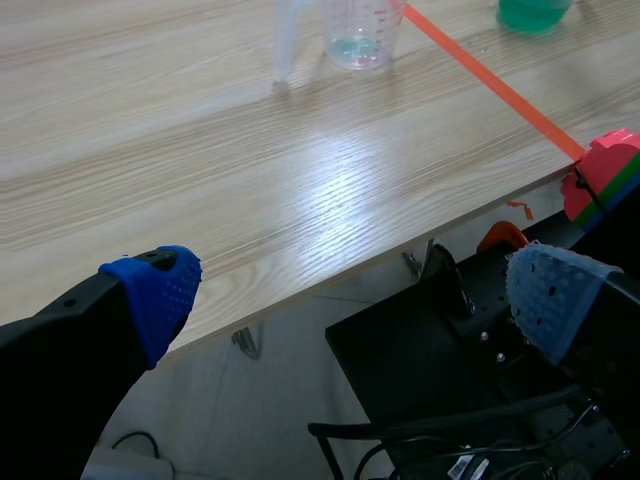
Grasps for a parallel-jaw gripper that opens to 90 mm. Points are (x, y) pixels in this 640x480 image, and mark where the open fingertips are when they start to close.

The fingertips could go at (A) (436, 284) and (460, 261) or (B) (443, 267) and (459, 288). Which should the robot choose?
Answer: A

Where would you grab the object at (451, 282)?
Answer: [[440, 284], [462, 271]]

